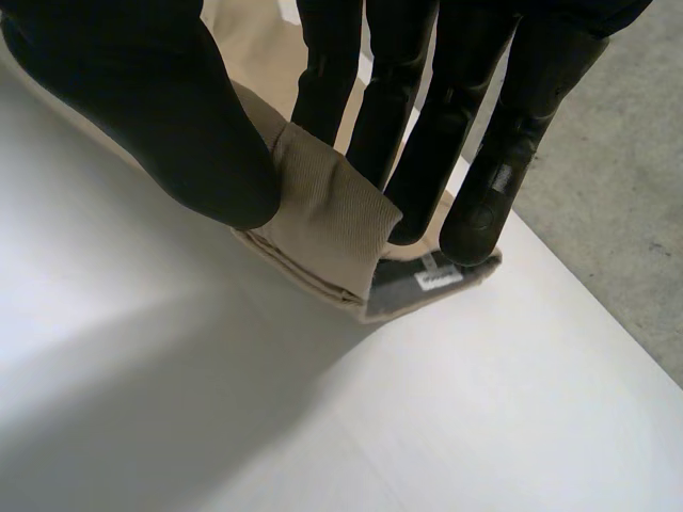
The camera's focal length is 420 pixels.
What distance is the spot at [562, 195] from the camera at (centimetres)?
Somewhere near 61.7 centimetres.

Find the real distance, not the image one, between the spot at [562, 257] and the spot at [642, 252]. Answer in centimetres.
Just about 10.0 centimetres.

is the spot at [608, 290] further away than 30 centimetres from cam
Yes.

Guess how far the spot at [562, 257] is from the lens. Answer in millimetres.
638 millimetres or so.

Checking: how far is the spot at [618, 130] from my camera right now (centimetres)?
Somewhere near 55.9 centimetres.

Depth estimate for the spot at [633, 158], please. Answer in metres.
Looks like 0.557 metres.

